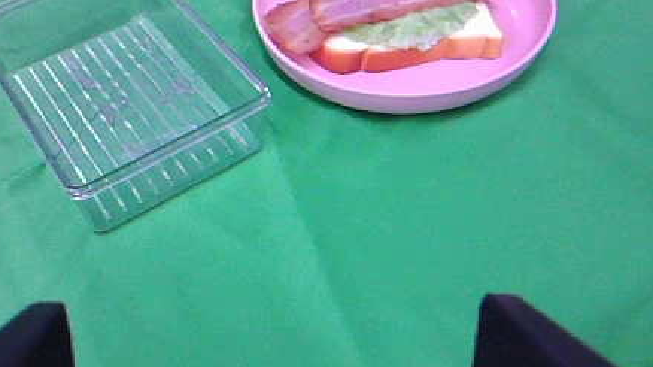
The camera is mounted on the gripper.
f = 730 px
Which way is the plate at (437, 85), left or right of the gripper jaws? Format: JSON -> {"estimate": "right"}
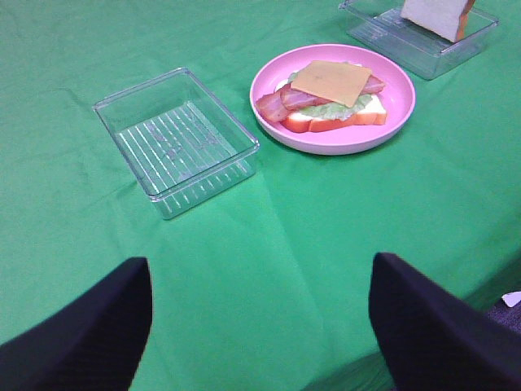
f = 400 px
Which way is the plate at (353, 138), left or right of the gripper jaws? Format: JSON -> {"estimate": "right"}
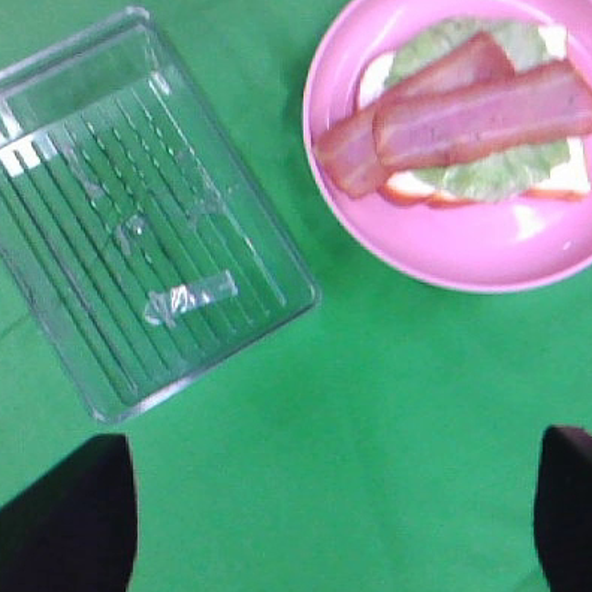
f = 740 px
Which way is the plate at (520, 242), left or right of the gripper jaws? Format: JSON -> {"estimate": "right"}
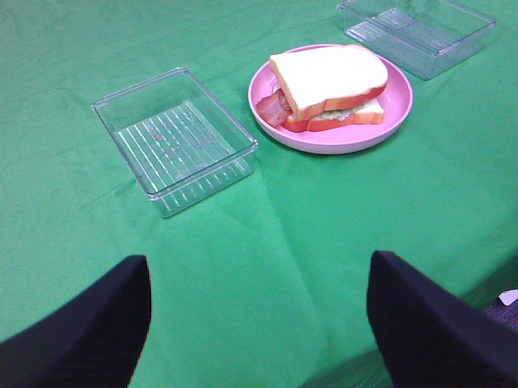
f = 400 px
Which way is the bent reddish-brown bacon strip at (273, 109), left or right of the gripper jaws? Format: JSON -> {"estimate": "right"}
